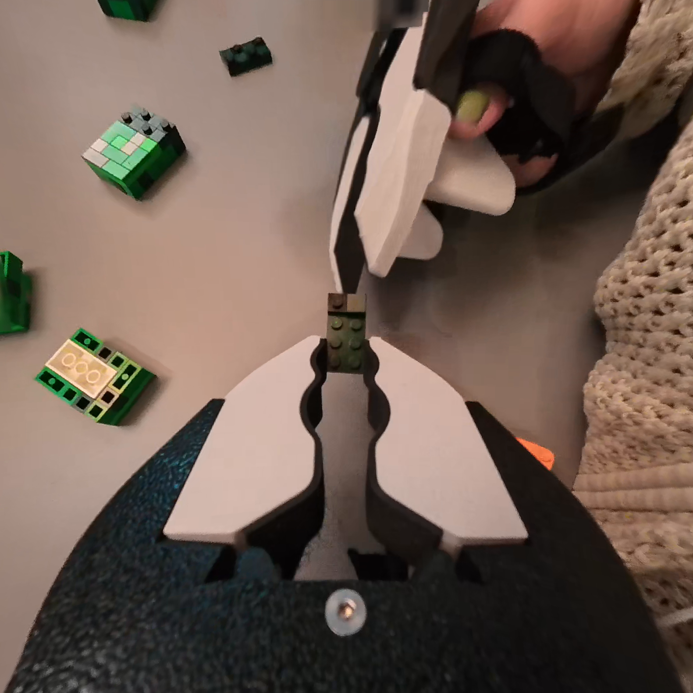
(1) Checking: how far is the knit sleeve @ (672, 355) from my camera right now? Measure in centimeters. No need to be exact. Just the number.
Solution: 12
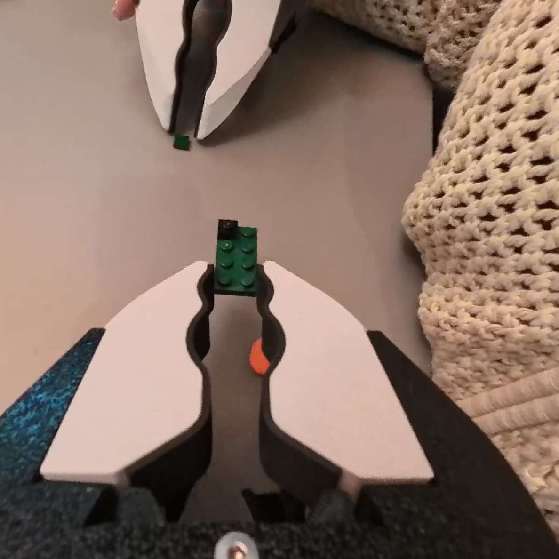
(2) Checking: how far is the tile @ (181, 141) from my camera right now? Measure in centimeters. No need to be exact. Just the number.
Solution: 20
